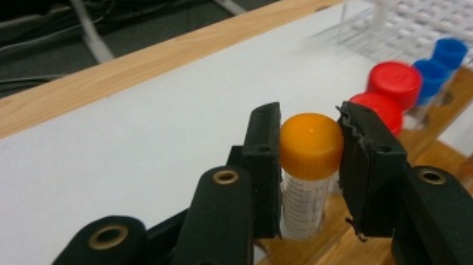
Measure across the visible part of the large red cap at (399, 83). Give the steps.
Physical span ≈ 2.0 cm
Edge pixels: (373, 69), (418, 94)
Span in pixels = √((418 − 373)² + (94 − 69)²) = 51 px
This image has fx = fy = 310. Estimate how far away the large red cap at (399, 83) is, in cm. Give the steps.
Distance = focal length × physical span ÷ span in pixels = 310 × 2.0 ÷ 51 = 12.2 cm
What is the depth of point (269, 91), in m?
0.322
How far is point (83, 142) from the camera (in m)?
0.267
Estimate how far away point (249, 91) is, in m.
0.321
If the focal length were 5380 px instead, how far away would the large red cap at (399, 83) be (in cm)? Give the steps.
Distance = focal length × physical span ÷ span in pixels = 5380 × 2.0 ÷ 51 = 211.0 cm
